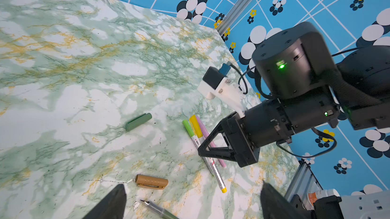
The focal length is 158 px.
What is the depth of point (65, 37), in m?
0.319
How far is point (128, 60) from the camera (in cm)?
38.7
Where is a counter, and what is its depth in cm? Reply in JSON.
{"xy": [54, 91], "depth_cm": 26.2}
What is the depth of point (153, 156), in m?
0.307
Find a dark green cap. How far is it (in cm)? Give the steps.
Position in the image: (139, 121)
Edge pixels: (124, 128), (151, 114)
Size in the image = sqrt((151 - 124)^2 + (128 - 114)^2) = 30 px
Physical size ≈ 5.8 cm
Depth = focal length * physical size / size in the image = 158 * 5.8 / 30 = 30.5 cm
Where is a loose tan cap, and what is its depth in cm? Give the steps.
Position in the image: (151, 181)
Edge pixels: (135, 179), (167, 185)
Size in the image = sqrt((167 - 135)^2 + (185 - 179)^2) = 33 px
Physical size ≈ 5.7 cm
Depth = focal length * physical size / size in the image = 158 * 5.7 / 33 = 27.3 cm
